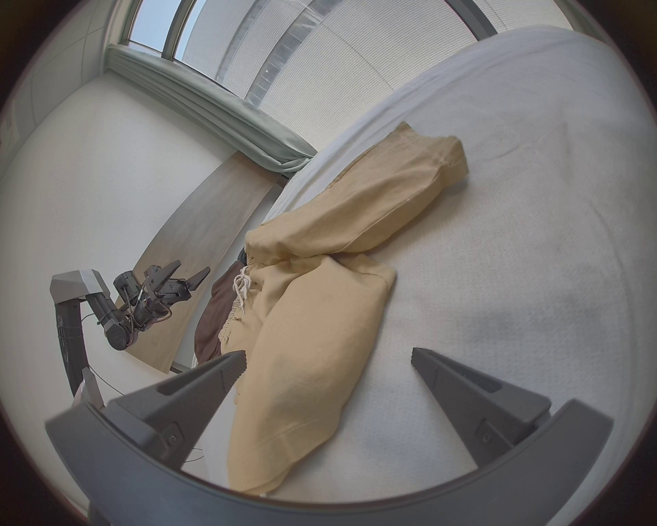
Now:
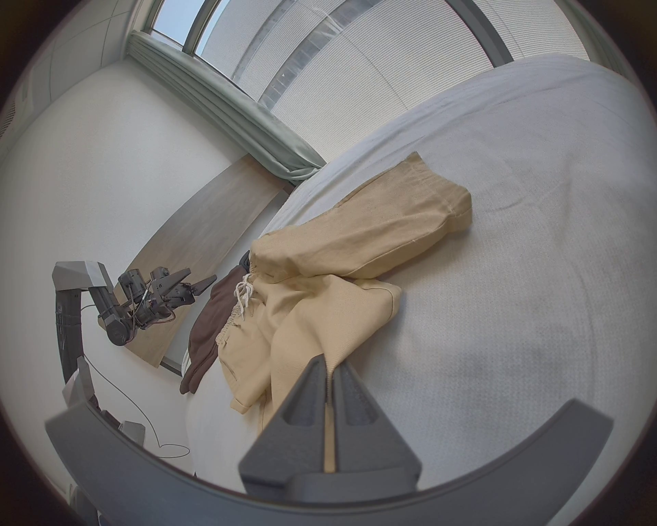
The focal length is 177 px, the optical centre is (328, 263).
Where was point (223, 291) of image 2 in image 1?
[223, 288]
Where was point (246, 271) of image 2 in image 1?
[244, 264]
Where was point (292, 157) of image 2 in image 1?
[282, 150]
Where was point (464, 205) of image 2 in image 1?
[456, 153]
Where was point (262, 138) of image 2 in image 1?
[250, 133]
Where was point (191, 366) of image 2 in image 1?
[197, 366]
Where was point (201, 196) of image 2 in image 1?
[194, 198]
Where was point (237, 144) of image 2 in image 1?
[226, 143]
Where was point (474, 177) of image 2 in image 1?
[467, 134]
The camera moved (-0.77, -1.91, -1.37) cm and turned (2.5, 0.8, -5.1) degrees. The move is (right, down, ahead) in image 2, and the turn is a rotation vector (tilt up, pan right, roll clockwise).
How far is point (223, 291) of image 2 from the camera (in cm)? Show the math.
Match in image 1: (223, 288)
Lens distortion: too large to triangulate
Estimated depth ≈ 49.8 cm
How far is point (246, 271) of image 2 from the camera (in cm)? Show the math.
Match in image 1: (244, 264)
Lens distortion: small
With the camera's turn undone = (244, 264) rotated by (-2.5, -0.8, 5.1) degrees = (241, 264)
Disparity in y = 264 - 271 = -7 px, too small to triangulate
Estimated depth ≈ 50.4 cm
